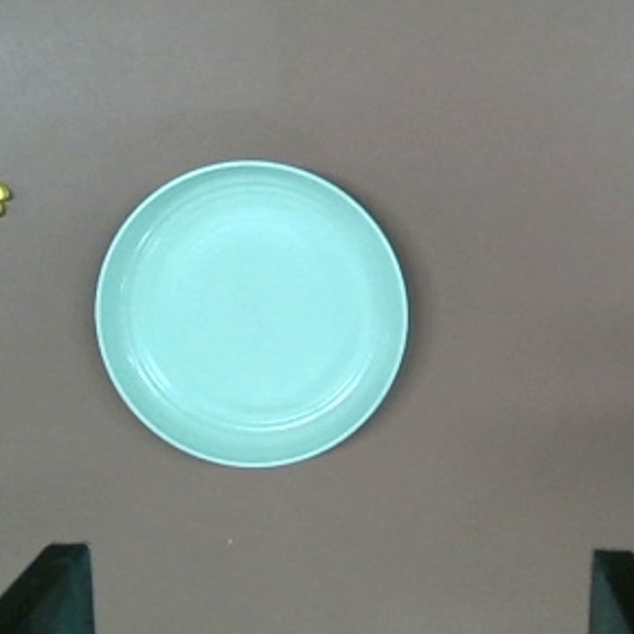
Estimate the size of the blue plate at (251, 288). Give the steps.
Real size ~ 19.7 cm
Edges: (97, 314), (406, 314)
Size in pixels = 406 - 97 = 309 px
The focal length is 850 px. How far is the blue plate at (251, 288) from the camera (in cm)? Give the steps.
Depth = focal length * real size / size in pixels = 850 * 19.7 / 309 = 54.2 cm
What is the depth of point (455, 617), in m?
0.597
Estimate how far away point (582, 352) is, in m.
0.575
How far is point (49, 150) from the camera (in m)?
0.550
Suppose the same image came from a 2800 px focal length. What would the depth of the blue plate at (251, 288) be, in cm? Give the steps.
Depth = focal length * real size / size in pixels = 2800 * 19.7 / 309 = 178.5 cm
